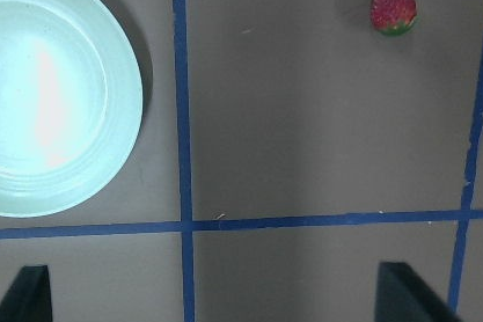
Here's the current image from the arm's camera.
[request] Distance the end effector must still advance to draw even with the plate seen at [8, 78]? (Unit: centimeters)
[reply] 27.3 centimeters
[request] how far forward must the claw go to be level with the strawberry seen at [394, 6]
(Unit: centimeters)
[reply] 25.5 centimeters
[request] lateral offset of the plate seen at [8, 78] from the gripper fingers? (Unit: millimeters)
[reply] left: 147 millimeters
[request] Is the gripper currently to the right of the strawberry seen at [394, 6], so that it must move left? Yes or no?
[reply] no
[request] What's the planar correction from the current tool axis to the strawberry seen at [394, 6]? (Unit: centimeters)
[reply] right: 14.1 centimeters, up: 8.7 centimeters
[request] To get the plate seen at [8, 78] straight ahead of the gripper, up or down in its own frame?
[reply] up
